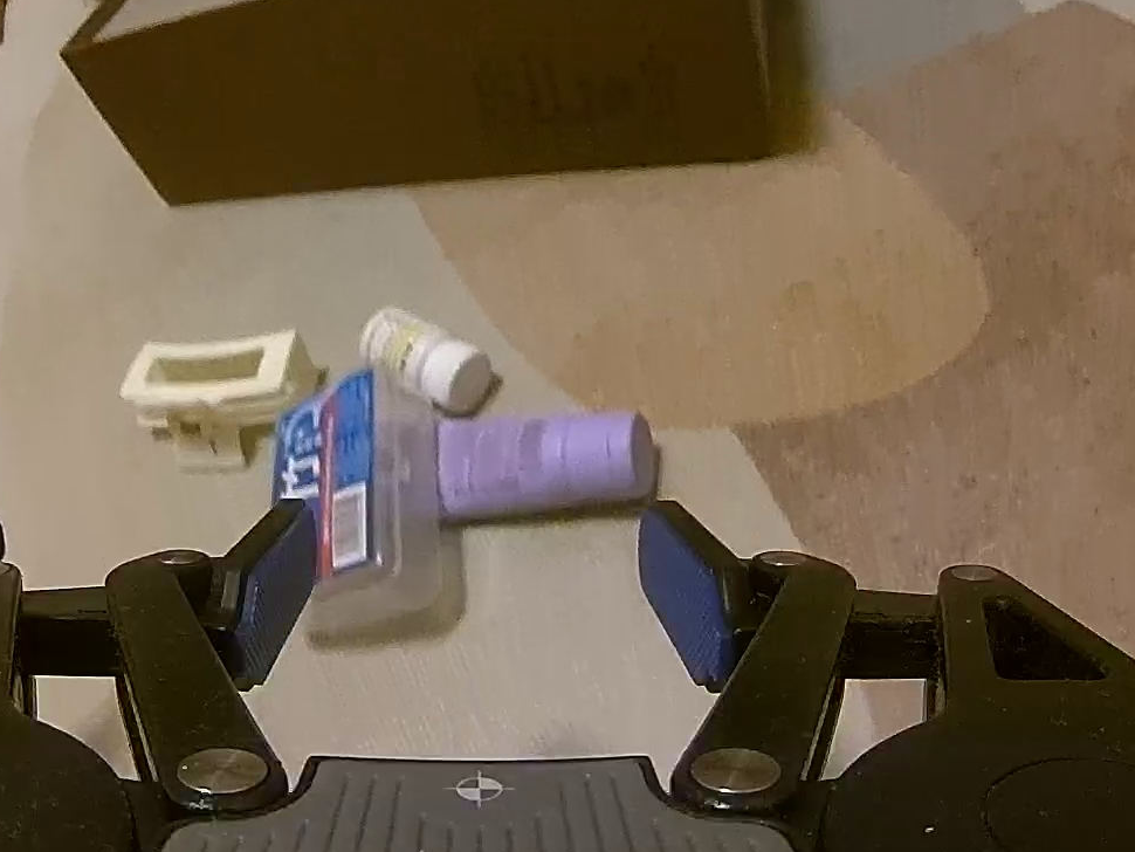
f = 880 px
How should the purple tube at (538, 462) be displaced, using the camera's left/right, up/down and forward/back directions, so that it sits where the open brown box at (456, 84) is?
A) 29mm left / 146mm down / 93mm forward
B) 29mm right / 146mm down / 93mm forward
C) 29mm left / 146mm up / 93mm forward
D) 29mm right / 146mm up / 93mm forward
C) 29mm left / 146mm up / 93mm forward
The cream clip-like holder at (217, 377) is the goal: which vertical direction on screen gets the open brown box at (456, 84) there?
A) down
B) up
A) down
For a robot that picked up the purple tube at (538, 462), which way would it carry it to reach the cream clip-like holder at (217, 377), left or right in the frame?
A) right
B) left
B) left
